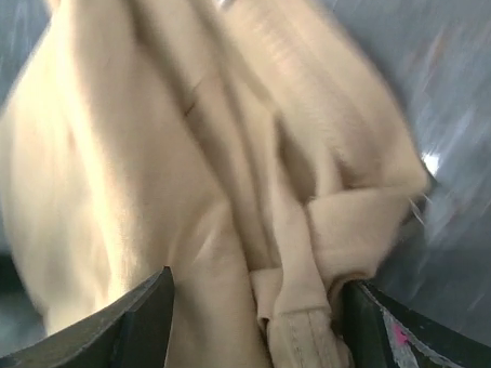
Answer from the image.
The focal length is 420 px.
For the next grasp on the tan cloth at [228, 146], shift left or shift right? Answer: Left
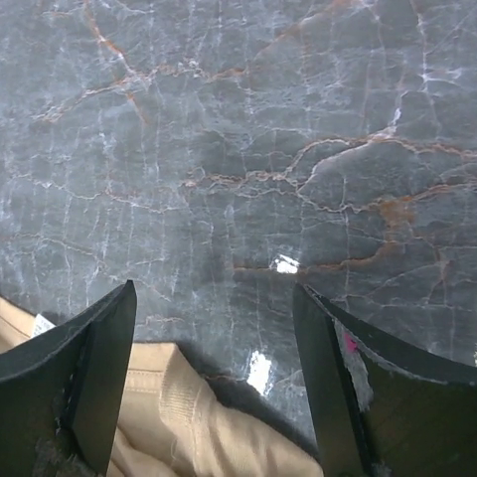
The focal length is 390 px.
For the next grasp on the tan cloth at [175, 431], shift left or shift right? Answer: Left
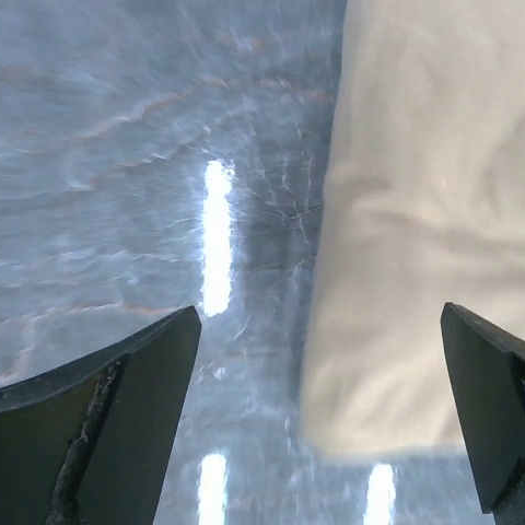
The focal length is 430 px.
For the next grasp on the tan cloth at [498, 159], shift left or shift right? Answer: Right
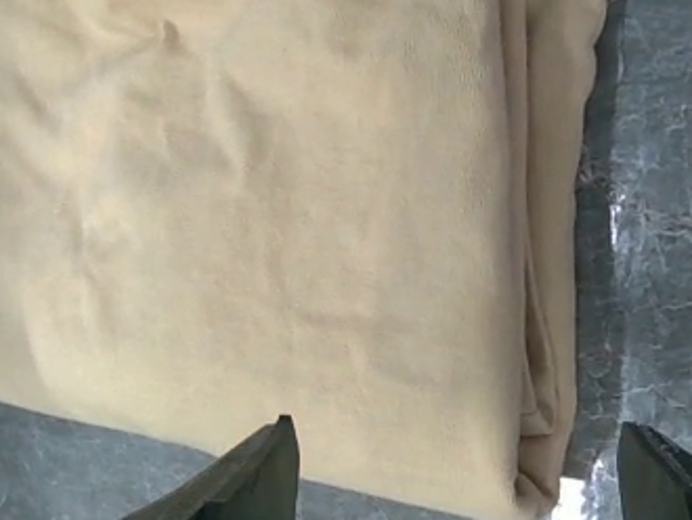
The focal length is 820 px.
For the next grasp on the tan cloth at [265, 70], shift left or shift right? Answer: Left
